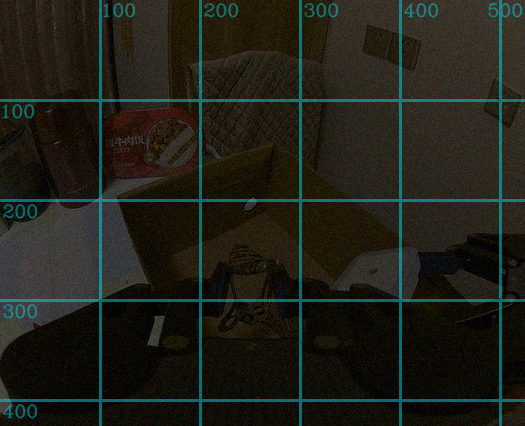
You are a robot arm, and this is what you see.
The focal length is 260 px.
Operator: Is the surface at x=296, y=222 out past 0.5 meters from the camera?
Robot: No
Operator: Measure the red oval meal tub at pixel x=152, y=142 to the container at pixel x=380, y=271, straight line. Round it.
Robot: 0.42 meters
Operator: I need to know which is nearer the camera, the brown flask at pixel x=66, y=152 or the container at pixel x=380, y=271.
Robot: The container
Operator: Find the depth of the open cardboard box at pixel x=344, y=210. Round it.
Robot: 0.28 meters
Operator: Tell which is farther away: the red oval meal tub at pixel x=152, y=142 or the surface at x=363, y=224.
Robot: The red oval meal tub at pixel x=152, y=142
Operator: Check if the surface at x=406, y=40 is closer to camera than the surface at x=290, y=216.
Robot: No
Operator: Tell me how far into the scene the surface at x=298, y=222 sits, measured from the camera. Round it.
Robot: 0.37 meters
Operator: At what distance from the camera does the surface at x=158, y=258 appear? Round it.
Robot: 0.33 meters
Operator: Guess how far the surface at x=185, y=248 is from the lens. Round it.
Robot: 0.35 meters
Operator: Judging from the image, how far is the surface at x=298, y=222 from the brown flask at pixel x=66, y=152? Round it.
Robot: 0.39 meters
